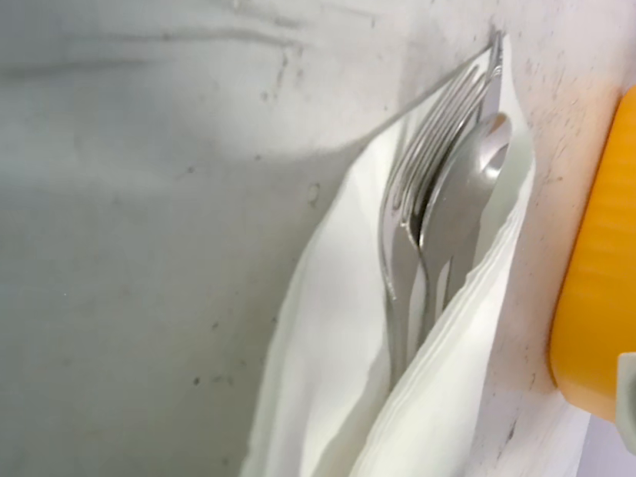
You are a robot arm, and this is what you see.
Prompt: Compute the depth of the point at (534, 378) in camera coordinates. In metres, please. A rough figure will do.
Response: about 0.30 m

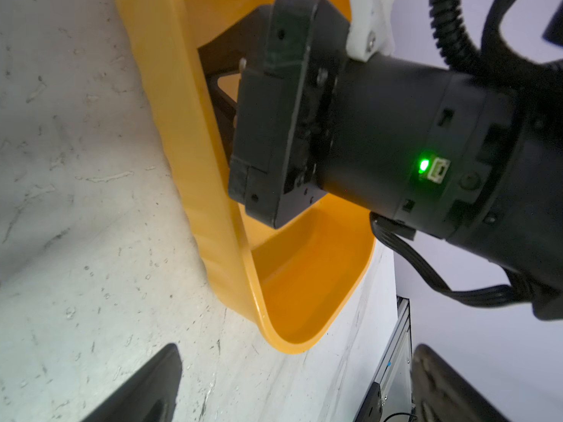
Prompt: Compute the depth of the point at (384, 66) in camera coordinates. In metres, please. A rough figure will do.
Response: about 0.09 m

